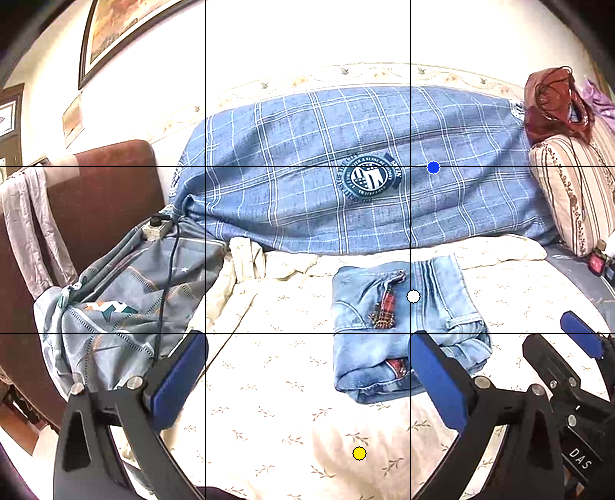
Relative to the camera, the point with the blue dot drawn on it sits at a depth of forty-eight centimetres.
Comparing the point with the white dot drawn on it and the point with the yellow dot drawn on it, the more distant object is the point with the white dot drawn on it.
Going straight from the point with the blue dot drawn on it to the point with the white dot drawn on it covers thirty-eight centimetres.
